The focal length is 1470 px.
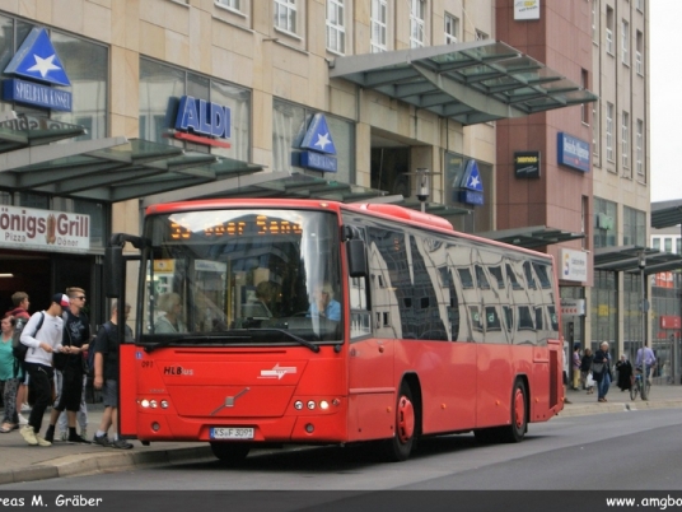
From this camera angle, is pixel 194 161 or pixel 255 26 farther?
pixel 255 26

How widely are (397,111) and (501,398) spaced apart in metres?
20.3

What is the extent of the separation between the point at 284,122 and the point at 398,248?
680 inches

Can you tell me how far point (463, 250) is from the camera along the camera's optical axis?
2028 centimetres

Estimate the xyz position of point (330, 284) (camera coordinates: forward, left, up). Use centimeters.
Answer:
(1559, 12, -30)

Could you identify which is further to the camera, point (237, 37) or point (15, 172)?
point (237, 37)

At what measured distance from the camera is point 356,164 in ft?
125

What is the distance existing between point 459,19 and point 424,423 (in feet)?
97.4

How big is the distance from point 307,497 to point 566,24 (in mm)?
42622

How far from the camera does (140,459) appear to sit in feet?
55.1

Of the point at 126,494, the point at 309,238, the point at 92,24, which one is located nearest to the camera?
the point at 126,494

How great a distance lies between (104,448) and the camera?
17120 mm

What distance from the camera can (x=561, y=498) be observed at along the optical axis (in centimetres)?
1263

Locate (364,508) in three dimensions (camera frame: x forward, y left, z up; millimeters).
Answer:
(11705, -188, -2016)

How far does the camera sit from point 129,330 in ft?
56.2

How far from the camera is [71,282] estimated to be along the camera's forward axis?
2774 centimetres

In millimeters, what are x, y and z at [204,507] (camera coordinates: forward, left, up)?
(11789, 1100, -2022)

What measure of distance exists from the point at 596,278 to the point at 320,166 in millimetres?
27437

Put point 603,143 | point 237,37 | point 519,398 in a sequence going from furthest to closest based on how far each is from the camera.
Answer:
1. point 603,143
2. point 237,37
3. point 519,398

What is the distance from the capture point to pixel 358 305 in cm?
1598

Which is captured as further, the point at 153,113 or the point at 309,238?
the point at 153,113

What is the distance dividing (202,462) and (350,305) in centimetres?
321

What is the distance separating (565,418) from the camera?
3398 cm
